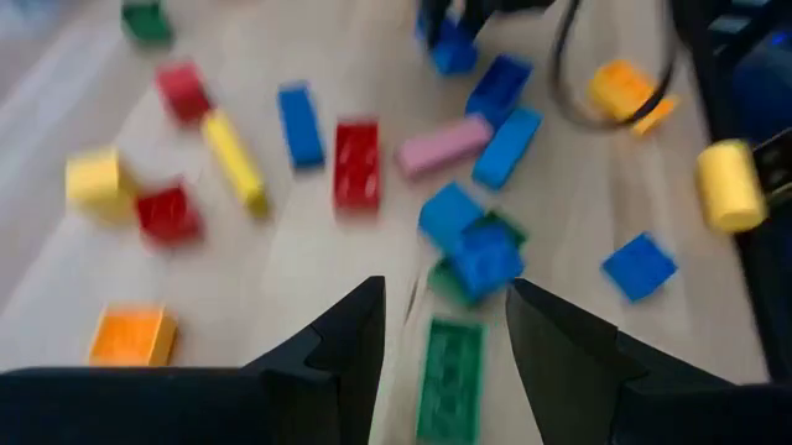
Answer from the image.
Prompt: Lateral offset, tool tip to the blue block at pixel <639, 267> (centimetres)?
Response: Should be 14.3 cm right.

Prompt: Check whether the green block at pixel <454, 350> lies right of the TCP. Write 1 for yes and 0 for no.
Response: 1

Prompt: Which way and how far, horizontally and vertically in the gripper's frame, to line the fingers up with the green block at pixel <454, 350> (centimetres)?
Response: Shift 2.1 cm right and 8.7 cm down.

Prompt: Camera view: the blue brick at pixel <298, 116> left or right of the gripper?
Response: I'm going with left.

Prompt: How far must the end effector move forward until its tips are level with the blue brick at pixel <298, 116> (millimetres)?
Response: Estimated 215 mm.

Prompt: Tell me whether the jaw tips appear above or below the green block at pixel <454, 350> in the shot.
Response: In the shot, the jaw tips are above the green block at pixel <454, 350>.

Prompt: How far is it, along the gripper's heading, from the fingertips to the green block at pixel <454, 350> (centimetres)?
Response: Something like 9.1 cm.

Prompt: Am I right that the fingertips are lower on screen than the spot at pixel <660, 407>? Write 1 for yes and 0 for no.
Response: 0.

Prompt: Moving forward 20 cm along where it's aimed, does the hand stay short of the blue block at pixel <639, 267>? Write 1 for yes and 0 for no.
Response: 0

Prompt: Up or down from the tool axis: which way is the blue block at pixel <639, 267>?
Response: Shift down.

